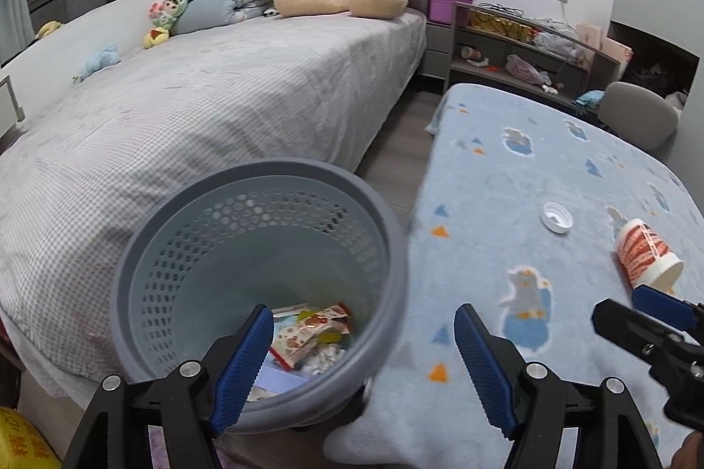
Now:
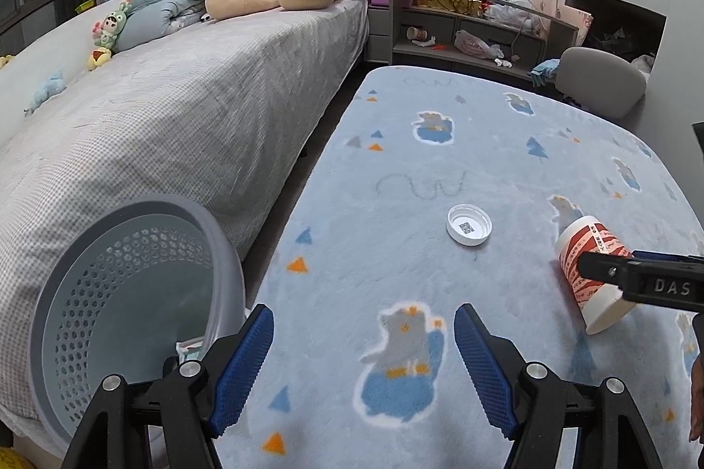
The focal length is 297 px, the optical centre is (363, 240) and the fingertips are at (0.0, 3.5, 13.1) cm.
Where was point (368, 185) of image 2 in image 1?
[479, 179]
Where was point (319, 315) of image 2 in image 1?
[464, 270]
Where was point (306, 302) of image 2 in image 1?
[452, 260]
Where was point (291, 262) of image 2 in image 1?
[434, 228]
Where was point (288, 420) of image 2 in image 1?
[449, 352]
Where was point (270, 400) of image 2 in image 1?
[433, 335]
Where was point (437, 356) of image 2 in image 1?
[548, 306]
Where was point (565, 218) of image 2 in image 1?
[617, 224]
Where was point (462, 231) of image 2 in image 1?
[552, 221]
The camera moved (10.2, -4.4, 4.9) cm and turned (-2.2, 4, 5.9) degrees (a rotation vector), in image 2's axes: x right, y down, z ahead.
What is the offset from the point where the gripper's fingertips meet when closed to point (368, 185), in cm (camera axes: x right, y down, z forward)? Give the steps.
Match in image 1: (479, 179)
Lens distortion: too large to triangulate
Depth ≈ 28.5 cm
Right of the camera = (x − centre x) × depth / focal length = (368 − 363) × 28.5 / 297 = 0.5 cm
Down from the camera = (y − centre y) × depth / focal length = (185 − 240) × 28.5 / 297 = -5.3 cm
Offset = (right, down, depth) − fingertips = (0.5, -5.3, 28.5) − (0.0, 3.5, 13.1) = (0.5, -8.8, 15.4) cm
Between the fingers? no
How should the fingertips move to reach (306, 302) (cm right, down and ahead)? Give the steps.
Match in image 1: (452, 260)
Lens distortion: small
Corrected for the turn = (452, 260) rotated by (2.2, -4, -5.9) degrees = (431, 240)
Disparity in x = 431 − 306 = 125 px
Pixels from centre = 431 − 363 = 68 px
Depth = (focal length × move right − pixels from centre × move ahead) / disparity = (297 × 10.2 − 68 × 4.9) / 125 = (3029.4 − 333.2) / 125 = 2696.2 / 125 = 21.6 cm
Right of the camera ≈ -4.3 cm
Down from the camera ≈ 4.7 cm
Offset = (right, down, depth) − fingertips = (-4.3, 4.7, 21.6) − (0.0, 3.5, 13.1) = (-4.3, 1.2, 8.5) cm
Between the fingers? no
